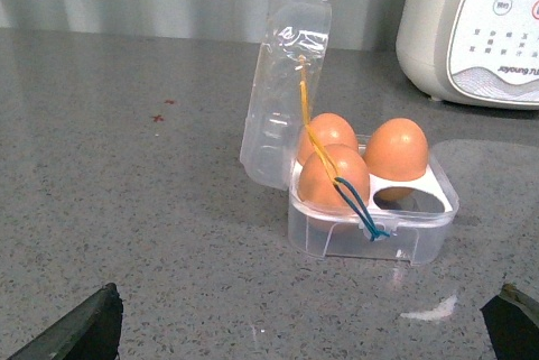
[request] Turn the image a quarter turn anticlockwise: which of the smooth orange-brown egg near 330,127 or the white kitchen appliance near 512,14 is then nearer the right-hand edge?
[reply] the smooth orange-brown egg
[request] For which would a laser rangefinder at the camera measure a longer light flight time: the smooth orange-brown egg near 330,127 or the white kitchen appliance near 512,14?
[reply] the white kitchen appliance
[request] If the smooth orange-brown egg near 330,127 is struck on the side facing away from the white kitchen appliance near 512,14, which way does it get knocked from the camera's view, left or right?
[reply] right
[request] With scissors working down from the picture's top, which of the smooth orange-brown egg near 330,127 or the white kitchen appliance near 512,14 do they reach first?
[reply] the white kitchen appliance
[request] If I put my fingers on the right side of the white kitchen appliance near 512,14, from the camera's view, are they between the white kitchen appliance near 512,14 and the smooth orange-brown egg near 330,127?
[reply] no
